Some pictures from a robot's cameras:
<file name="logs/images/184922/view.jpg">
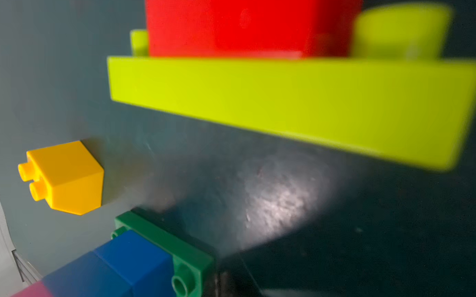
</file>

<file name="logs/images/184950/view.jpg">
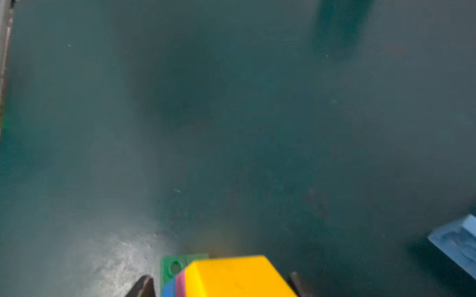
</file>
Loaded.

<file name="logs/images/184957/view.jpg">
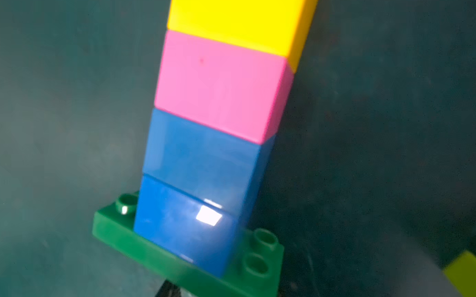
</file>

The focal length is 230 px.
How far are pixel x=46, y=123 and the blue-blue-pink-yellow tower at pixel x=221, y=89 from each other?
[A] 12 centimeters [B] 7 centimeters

[A]

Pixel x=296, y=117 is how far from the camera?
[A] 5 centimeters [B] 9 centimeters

[B]

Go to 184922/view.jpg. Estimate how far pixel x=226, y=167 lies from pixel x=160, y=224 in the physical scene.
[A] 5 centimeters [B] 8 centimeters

[A]

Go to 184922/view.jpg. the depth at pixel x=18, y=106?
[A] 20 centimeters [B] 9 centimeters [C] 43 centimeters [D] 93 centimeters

[A]

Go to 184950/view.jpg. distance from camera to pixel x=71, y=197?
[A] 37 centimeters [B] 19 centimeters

[B]

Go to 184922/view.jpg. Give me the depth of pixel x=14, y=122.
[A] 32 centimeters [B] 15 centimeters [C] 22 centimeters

[C]

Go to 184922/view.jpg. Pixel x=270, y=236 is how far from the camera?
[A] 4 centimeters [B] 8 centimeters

[B]

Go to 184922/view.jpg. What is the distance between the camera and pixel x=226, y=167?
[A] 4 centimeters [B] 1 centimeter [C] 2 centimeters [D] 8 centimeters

[D]

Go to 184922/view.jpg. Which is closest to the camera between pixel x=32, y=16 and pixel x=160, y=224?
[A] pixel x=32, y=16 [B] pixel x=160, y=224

[B]

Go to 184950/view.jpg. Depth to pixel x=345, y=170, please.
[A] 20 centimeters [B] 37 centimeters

[A]

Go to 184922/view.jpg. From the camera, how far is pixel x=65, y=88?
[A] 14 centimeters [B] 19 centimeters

[A]

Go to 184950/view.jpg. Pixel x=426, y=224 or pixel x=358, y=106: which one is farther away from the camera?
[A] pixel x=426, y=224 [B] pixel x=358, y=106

[B]

